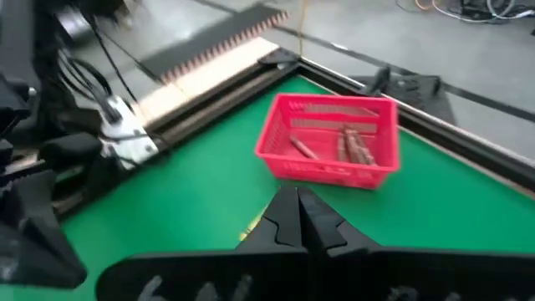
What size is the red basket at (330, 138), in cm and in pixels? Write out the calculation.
Physical size ≈ 15.2 cm
Edge pixels: (260, 137), (398, 144)
Apparent size = √((398 − 260)² + (144 − 137)²) = 138 px
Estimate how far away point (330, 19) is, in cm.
245.9
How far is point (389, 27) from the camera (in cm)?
221.9
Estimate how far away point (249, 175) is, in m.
0.365
